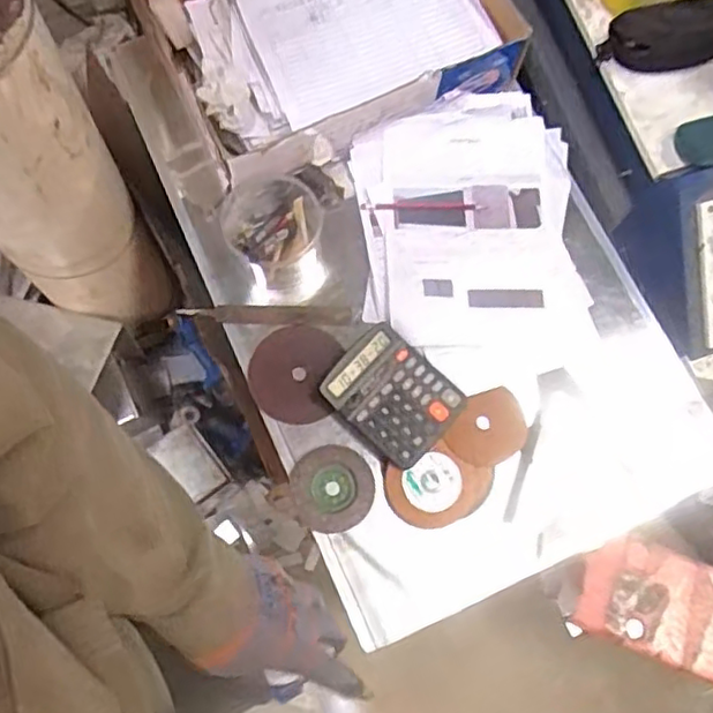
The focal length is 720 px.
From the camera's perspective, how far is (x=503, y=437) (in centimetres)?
84.2

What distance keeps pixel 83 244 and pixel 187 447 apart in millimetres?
436

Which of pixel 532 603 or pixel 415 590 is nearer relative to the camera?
pixel 415 590

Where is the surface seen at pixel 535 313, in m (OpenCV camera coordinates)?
(0.218, -0.053, 0.879)

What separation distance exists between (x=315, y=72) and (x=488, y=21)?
0.729ft

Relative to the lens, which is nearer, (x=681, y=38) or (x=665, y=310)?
(x=681, y=38)

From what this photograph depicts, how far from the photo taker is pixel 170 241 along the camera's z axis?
1150mm

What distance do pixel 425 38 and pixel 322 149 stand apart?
0.193 meters

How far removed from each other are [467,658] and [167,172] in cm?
100.8

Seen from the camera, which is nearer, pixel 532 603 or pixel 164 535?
pixel 164 535

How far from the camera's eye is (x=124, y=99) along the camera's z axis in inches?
52.32

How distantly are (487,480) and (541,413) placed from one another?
0.353 ft

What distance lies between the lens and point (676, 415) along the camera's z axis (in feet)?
2.850

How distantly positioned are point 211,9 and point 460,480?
25.84 inches

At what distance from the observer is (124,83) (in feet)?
4.572

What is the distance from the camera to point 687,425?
86.5cm

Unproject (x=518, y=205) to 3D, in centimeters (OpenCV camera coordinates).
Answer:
(20.4, -18.9, 91.0)

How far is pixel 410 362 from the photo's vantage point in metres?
0.844

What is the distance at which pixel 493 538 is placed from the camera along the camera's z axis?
83.9cm

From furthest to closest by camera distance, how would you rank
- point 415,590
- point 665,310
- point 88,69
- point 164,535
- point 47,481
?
point 88,69 → point 665,310 → point 415,590 → point 164,535 → point 47,481

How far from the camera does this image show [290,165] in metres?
0.863

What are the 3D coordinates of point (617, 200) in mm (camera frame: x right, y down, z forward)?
(352, -211, 975)

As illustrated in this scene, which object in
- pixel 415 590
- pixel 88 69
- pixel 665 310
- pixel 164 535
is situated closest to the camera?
pixel 164 535
